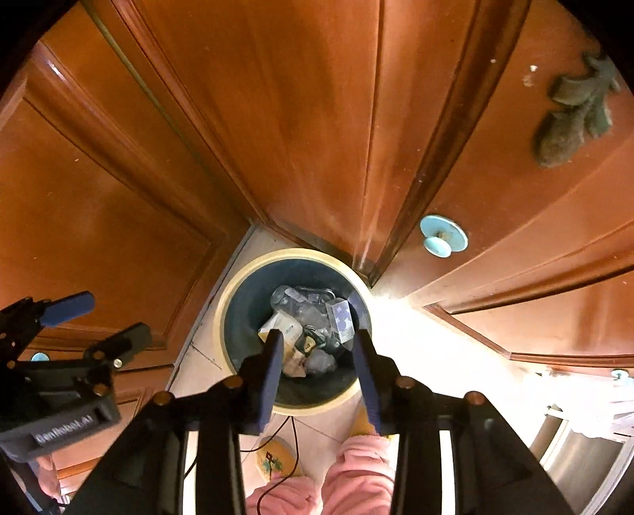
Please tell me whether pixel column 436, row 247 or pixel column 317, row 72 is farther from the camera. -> pixel column 436, row 247
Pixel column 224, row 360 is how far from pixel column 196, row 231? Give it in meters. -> around 0.230 metres
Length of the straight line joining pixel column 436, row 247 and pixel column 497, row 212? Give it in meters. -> around 0.052 metres
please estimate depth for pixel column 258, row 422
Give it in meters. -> around 0.066 metres
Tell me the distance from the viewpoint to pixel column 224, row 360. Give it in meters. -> around 0.315 metres
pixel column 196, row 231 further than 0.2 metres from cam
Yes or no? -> yes
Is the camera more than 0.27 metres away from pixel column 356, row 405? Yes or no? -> yes
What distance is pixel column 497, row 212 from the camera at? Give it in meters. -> around 0.103 metres
